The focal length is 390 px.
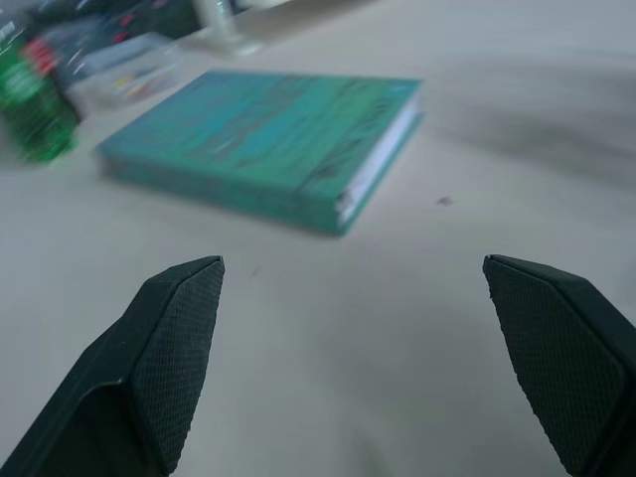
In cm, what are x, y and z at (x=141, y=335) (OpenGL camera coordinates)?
(-2.9, -1.5, -6.3)

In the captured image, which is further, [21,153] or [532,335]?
[21,153]

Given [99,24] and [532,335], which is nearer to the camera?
[532,335]

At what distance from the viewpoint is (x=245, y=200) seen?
275 mm

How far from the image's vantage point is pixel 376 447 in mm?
141

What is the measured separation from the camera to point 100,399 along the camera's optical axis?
5.6 centimetres

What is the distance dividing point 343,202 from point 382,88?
0.139m

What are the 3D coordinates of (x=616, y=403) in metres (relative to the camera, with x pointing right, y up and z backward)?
(0.045, -0.025, -0.059)

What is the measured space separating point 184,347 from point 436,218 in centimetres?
20.3

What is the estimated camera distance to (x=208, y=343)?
90 millimetres

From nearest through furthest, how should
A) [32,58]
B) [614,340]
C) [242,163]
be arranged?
[614,340], [242,163], [32,58]

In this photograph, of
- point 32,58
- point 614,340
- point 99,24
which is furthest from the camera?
point 99,24

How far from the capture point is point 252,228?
10.67 inches

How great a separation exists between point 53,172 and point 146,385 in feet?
1.352

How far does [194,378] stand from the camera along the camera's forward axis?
0.079 m

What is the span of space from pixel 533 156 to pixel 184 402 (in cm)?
28.3

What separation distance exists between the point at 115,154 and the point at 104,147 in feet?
0.056

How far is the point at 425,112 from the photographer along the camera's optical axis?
34.5 cm

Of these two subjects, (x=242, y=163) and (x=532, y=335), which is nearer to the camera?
(x=532, y=335)

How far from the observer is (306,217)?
0.254 m

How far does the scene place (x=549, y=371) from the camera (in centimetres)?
7.4

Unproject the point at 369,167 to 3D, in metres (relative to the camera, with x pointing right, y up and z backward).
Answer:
(0.032, 0.048, -0.258)

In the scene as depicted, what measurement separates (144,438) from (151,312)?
0.065ft
